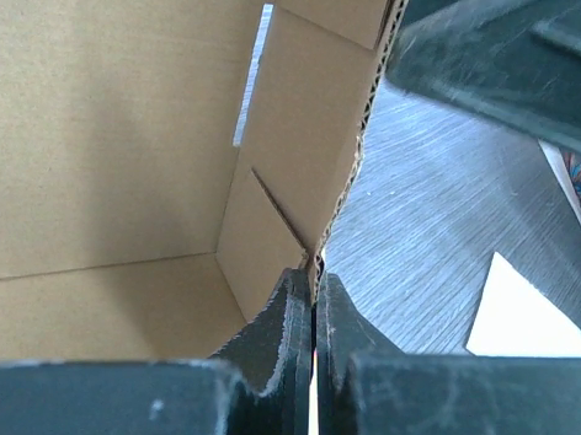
Q: Kindly provide the distance between the surface at column 72, row 186 and the surface at column 54, row 274. Give it in cm.
A: 4.6
Q: How far apart are the surface at column 427, row 22 and the surface at column 508, row 168 in real space, point to point (cm)?
A: 35.2
Q: what is distance of the surface at column 427, row 22 to the camera
Give it in cm.
A: 11.2
Q: The surface at column 314, row 71 is how far from the camera (cm)?
A: 14.5
Q: I'd like to know the distance between the surface at column 314, row 71 and the surface at column 419, row 47. Give it in cm.
A: 4.0
Q: Verify: the surface at column 28, row 11 has smaller depth from the camera than the surface at column 72, row 186. Reply YES or NO.
A: YES
Q: Which is nearest the camera out of the surface at column 419, row 47 and the surface at column 54, row 274?
A: surface at column 419, row 47
Q: Checking: how far is the surface at column 508, row 168 from my camera right now (cm)?
A: 42.4
